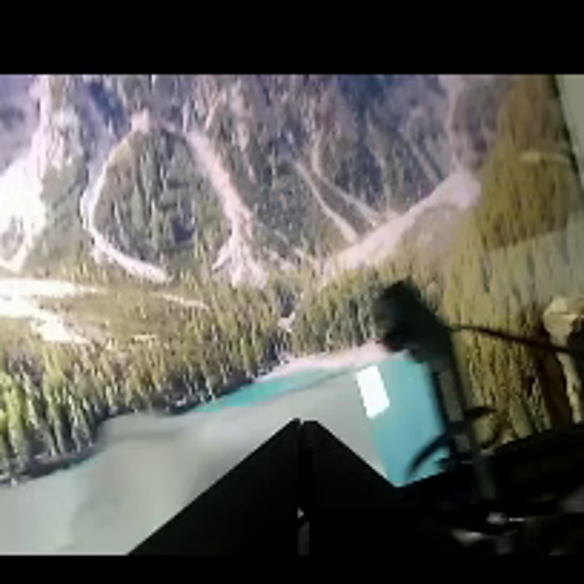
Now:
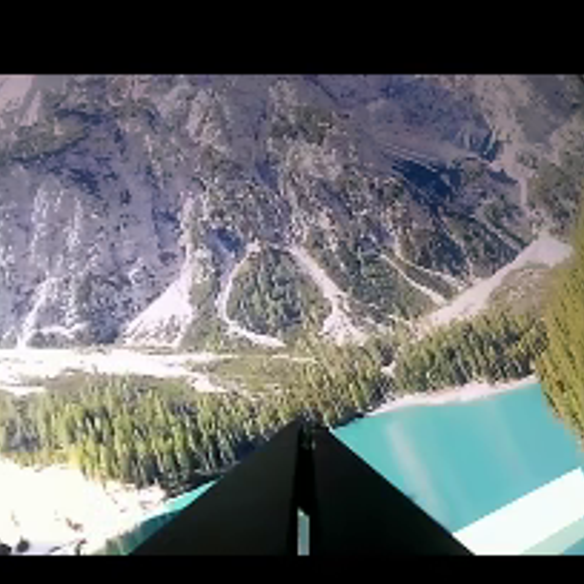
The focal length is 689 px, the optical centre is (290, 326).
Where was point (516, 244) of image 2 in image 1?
[434, 176]
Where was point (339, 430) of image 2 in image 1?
[223, 401]
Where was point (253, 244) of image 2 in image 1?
[140, 118]
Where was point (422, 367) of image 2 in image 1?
[322, 322]
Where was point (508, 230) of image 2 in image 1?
[429, 155]
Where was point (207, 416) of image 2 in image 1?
[56, 378]
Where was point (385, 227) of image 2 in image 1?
[305, 125]
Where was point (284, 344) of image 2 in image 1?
[168, 278]
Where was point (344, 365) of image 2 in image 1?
[238, 312]
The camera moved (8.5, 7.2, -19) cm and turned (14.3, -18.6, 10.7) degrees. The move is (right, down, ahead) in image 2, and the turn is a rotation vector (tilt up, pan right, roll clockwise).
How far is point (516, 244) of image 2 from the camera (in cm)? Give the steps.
Same point in image 1: (434, 176)
Lens distortion: small
Corrected for the turn = (434, 176) rotated by (-14.3, 18.6, -10.7) degrees = (667, 294)
Shift in x = 667 − 516 = 151 px
Pixels from centre = 667 − 290 = 377 px
Depth = (focal length × move right − pixels from centre × move ahead) ÷ shift = (689 × 8.5 − 377 × (-19)) ÷ 151 = (5856.5 − (-7163)) ÷ 151 = 13019.5 ÷ 151 = 86.2 cm
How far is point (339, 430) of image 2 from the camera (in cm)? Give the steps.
Same point in image 1: (223, 401)
Lens distortion: small
Corrected for the turn = (223, 401) rotated by (-14.3, 18.6, -10.7) degrees = (487, 579)
Shift in y = 579 − 430 = 149 px
Pixels from centre = 579 − 326 = 253 px
Depth = (focal length × move down − pixels from centre × move ahead) ÷ shift = (689 × 7.2 − 253 × (-19)) ÷ 149 = (4960.8 − (-4807)) ÷ 149 = 9767.8 ÷ 149 = 65.6 cm
